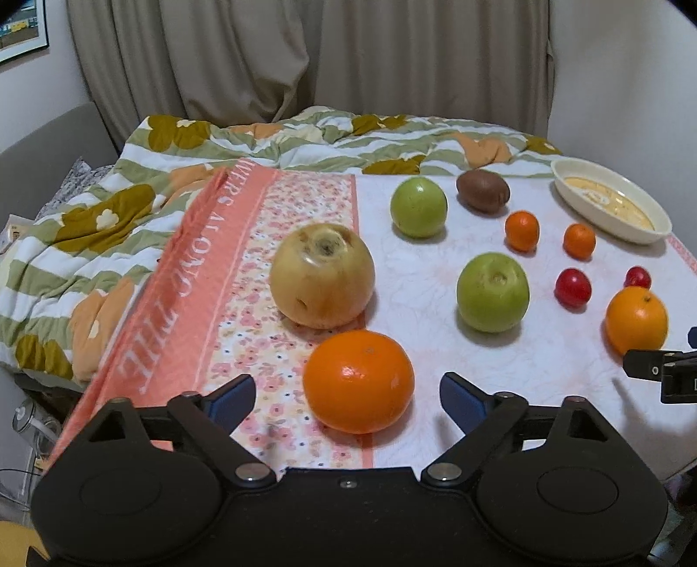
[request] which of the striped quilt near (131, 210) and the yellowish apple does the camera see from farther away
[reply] I think the striped quilt.
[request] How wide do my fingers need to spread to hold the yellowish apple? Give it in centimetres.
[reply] 6.9 centimeters
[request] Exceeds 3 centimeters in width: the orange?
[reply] yes
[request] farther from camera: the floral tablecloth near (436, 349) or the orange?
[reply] That would be the floral tablecloth.
